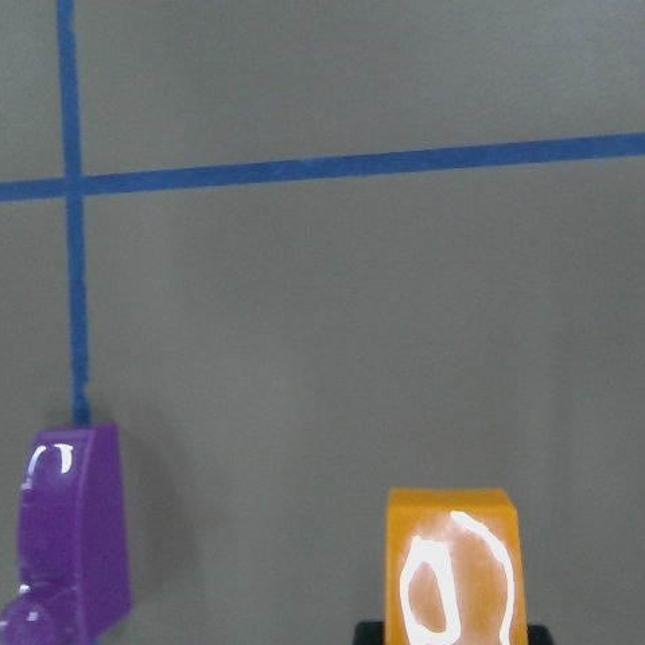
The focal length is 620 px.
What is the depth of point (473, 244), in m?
0.29
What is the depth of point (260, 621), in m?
0.30
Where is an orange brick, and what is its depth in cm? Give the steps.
Pixel: (451, 541)
Edges: (387, 567), (521, 567)
Apparent span = 521 - 387 = 134 px
Physical span ≈ 3.0 cm
Depth = focal length × physical span / apparent span = 620 × 3.0 / 134 = 13.9 cm
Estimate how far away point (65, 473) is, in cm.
28.4
